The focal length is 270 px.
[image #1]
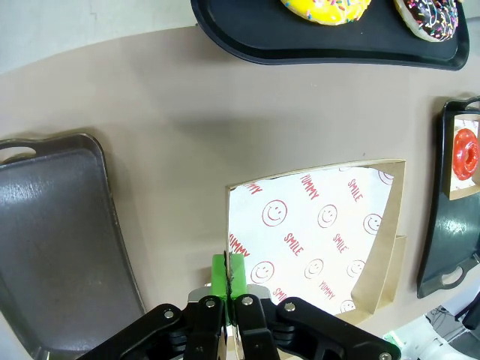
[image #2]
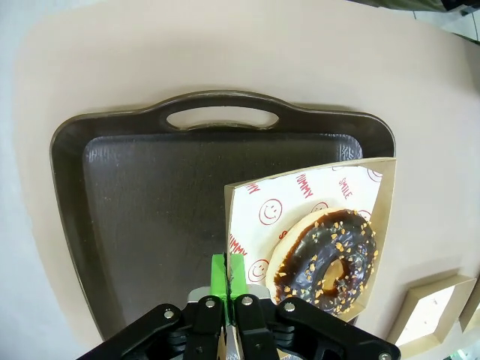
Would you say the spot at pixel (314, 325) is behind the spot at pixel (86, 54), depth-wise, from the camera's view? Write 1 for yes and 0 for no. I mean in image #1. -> 0
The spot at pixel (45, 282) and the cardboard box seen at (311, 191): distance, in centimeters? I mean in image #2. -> 30.9
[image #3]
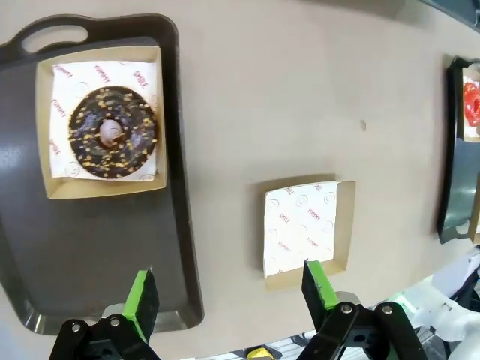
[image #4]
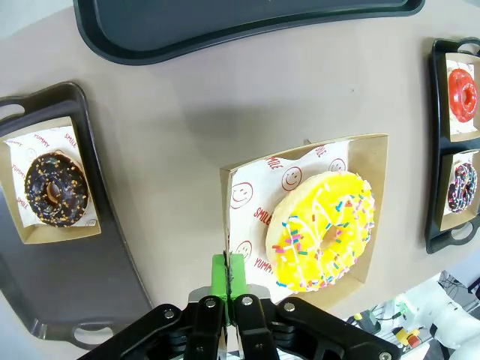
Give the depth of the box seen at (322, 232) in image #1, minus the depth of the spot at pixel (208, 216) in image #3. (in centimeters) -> -13.4
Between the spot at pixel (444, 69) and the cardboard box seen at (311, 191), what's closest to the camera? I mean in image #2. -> cardboard box seen at (311, 191)
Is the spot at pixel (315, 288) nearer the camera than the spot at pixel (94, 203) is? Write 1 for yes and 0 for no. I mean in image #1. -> 1
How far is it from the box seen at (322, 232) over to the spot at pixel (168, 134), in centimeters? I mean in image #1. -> 20.2
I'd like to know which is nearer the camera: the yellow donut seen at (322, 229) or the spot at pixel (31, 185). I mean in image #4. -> yellow donut seen at (322, 229)
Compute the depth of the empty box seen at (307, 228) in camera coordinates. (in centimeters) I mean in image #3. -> 37.5
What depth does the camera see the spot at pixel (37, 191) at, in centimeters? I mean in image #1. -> 28.7
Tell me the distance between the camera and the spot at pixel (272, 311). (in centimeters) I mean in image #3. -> 40.0
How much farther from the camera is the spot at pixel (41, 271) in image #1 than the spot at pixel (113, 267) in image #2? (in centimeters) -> 6.7
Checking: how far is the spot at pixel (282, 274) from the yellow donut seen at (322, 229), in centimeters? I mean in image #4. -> 3.9
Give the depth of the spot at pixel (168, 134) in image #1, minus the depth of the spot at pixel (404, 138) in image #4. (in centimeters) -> -6.2
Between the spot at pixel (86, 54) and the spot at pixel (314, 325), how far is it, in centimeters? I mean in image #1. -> 33.9
